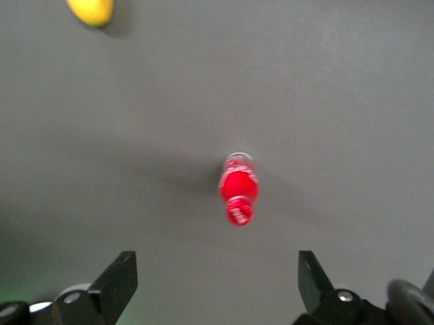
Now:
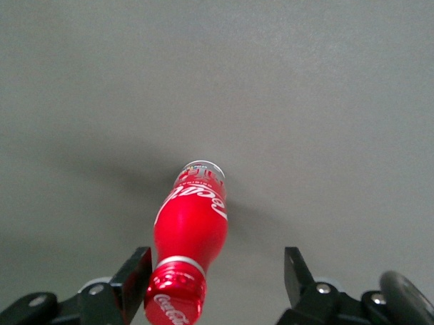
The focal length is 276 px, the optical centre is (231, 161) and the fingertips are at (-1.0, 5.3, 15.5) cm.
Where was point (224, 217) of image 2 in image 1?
[259, 184]
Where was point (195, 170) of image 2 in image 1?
[237, 158]
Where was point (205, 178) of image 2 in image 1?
[245, 162]
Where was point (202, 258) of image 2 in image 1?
[251, 197]
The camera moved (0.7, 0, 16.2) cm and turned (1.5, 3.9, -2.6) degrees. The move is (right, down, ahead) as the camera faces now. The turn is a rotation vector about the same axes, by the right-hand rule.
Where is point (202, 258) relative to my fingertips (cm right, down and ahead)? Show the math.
Match in image 1: (251, 197)
Lens distortion: small
Without the rotation = (251, 197) rotated by (-1.5, -3.9, 2.6) degrees = (230, 205)
Disparity in y = 205 - 258 = -53 px
Pixels from centre = 205 - 161 = 44 px
Depth = (focal length * move down - pixels from centre * move ahead) / disparity = (276 * 0 - 44 * 16.2) / (-53) = (0 - 712.8) / (-53) = -712.8 / (-53) = 13.4 cm
Right of the camera = (x - centre x) * depth / focal length = (202 - 231) * 13.4 / 276 = -1.4 cm
Down from the camera = (y - centre y) * depth / focal length = (258 - 161) * 13.4 / 276 = 4.7 cm
Offset = (right, down, depth) - fingertips = (-1.4, 4.7, 13.4) - (-1.0, 5.3, 15.5) = (-0.4, -0.6, -2.1) cm
Between the fingers? yes
